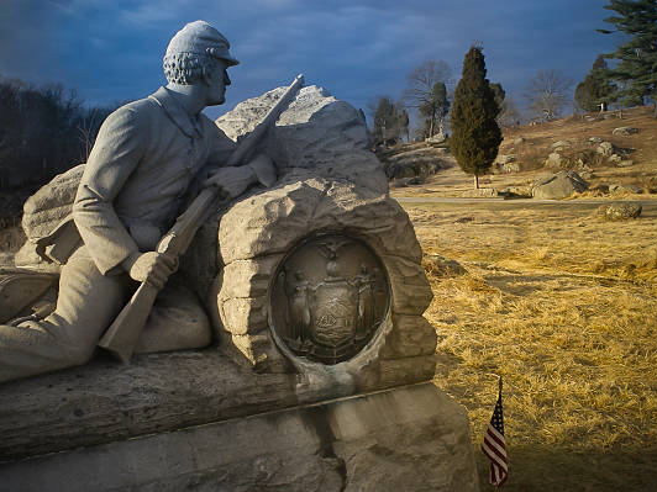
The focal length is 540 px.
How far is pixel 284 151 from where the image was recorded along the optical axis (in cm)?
294

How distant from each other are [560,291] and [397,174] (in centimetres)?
2025

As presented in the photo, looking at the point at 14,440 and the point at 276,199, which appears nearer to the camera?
the point at 14,440

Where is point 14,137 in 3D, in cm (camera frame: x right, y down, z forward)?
(-677, -234, 1178)

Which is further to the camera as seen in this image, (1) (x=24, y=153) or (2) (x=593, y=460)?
(1) (x=24, y=153)

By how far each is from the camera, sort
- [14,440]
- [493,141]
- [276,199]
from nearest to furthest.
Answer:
[14,440] < [276,199] < [493,141]

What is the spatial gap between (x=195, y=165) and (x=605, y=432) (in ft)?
9.47

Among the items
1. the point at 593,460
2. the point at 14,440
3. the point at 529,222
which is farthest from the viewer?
the point at 529,222

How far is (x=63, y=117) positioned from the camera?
40.6ft

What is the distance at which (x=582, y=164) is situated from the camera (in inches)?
787

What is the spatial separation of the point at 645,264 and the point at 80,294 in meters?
6.88

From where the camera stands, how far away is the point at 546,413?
359cm

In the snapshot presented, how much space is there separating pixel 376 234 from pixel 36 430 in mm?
1510

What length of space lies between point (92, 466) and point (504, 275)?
6050 millimetres

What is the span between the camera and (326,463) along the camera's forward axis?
2.26 m

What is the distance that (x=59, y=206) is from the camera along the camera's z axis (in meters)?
2.65

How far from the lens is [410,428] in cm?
248

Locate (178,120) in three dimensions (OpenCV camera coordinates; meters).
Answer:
(-0.71, -0.59, 2.56)

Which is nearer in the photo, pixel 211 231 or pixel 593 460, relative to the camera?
pixel 211 231

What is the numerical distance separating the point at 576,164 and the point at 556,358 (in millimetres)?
17888

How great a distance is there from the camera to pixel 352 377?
2.44 meters

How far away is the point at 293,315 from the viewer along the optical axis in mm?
2386

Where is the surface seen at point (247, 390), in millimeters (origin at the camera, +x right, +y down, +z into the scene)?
(-335, 600, 2251)
